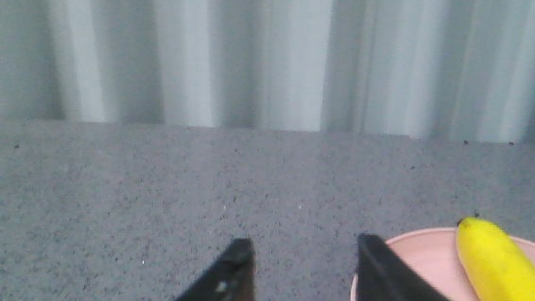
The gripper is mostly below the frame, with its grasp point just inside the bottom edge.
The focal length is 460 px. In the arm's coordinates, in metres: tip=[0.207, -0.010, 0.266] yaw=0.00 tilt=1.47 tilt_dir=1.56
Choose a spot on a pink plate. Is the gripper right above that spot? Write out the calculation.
Pink plate: at (427, 249)
Spot straight below the gripper: below the picture
Offset right in the picture ~ 0.122 m
Offset up in the picture ~ 0.221 m
Picture right, in the arm's axes = (cos(yaw), sin(yaw)) = (cos(0.00), sin(0.00)) = (1.000, 0.000)
Picture up, in the arm's axes = (-sin(yaw), cos(yaw)) = (0.000, 1.000)
Move = offset right * picture right + offset up * picture up = 0.122 * (1.000, 0.000) + 0.221 * (0.000, 1.000) = (0.122, 0.221) m
Goal = tip + move = (0.207, -0.010) + (0.122, 0.221) = (0.329, 0.211) m
Length of the move = sqrt(0.122**2 + 0.221**2) = 0.252 m
Lined up (within 0.02 m)? 0.252 >= 0.02, so no
